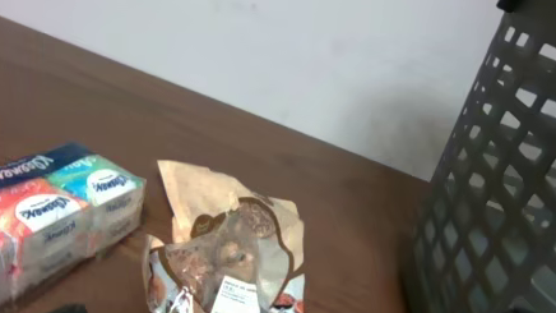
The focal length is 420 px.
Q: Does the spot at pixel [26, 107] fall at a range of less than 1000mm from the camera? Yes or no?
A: yes
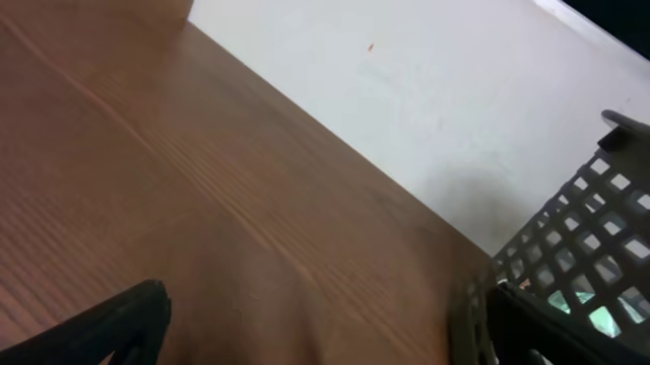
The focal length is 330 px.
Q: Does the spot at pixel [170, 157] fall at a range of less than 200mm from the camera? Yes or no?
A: no
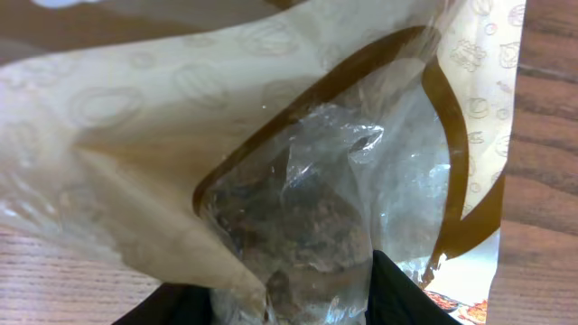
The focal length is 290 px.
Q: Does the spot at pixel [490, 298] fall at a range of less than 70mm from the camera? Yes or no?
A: no
